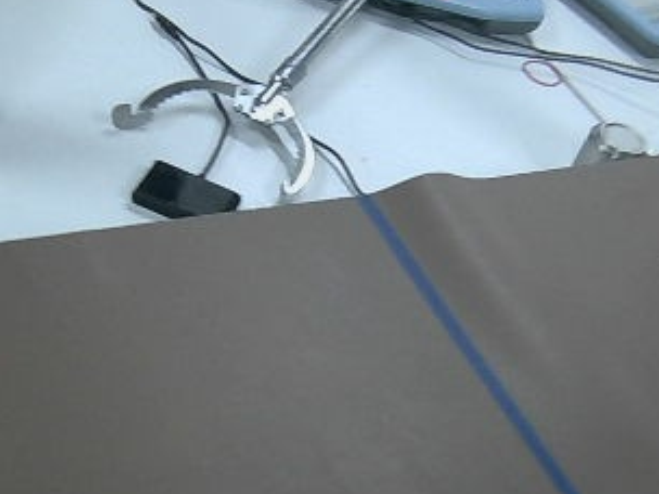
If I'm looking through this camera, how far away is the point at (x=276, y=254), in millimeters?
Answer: 606 mm
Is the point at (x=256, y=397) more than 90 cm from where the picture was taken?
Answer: No
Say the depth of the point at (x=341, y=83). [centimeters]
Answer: 85 cm
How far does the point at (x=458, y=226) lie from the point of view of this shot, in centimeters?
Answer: 65 cm
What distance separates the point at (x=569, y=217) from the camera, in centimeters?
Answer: 67 cm
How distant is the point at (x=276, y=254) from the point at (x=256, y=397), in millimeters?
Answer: 110 mm
